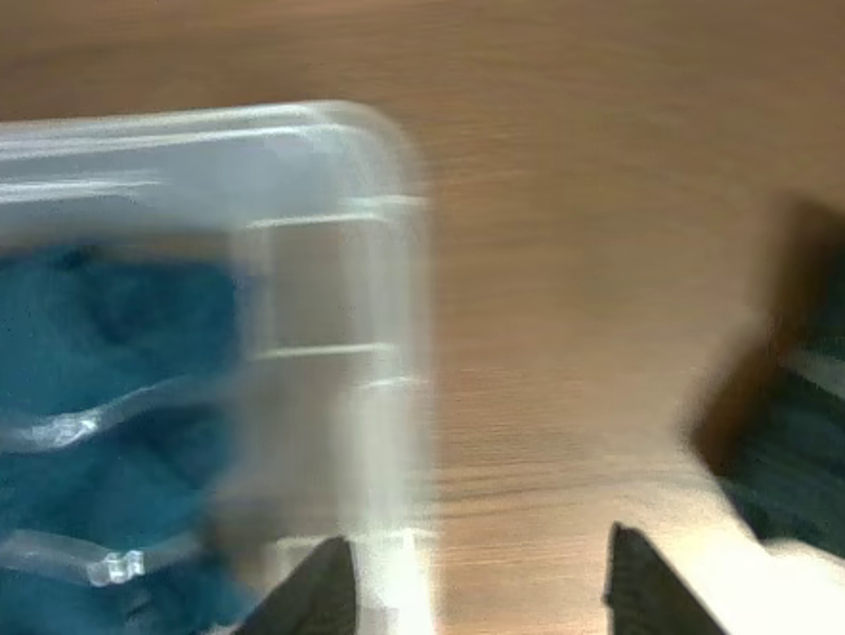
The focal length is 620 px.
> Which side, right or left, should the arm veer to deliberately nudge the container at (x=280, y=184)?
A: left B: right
A
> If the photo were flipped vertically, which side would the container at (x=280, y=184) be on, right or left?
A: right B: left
B
